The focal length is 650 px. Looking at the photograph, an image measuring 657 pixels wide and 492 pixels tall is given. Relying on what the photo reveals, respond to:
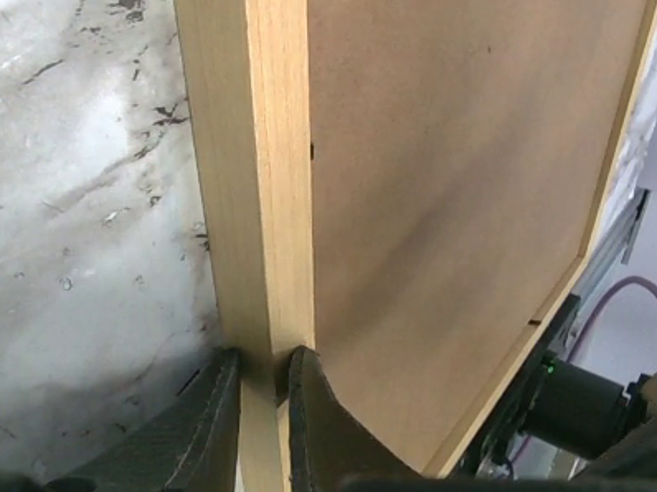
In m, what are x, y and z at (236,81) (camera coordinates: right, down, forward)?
(-0.015, -0.026, 0.105)

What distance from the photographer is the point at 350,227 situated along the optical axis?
6.65 inches

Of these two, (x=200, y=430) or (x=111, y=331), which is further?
(x=111, y=331)

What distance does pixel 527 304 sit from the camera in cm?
39.4

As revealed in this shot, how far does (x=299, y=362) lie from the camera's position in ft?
0.431

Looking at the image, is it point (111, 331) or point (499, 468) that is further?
point (499, 468)

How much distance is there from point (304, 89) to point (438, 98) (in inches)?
3.27

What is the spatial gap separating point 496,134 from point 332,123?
114 mm

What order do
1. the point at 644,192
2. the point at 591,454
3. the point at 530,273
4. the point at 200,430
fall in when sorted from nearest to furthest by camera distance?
the point at 200,430
the point at 530,273
the point at 591,454
the point at 644,192

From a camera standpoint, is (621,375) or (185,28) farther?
(621,375)

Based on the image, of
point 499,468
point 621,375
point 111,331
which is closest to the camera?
point 111,331

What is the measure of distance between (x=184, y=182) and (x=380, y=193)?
72mm

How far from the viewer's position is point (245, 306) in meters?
0.133

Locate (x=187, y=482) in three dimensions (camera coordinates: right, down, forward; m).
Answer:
(-0.017, 0.028, 0.074)

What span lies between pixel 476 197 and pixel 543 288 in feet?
0.654

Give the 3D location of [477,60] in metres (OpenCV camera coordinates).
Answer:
(0.045, -0.057, 0.204)

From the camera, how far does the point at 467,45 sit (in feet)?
0.633

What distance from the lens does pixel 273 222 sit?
121 millimetres

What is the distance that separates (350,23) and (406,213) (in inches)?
2.81

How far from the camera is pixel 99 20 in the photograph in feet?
0.303

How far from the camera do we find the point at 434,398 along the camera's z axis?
29.5cm

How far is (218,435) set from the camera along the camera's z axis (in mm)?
104

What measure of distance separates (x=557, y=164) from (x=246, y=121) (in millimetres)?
263
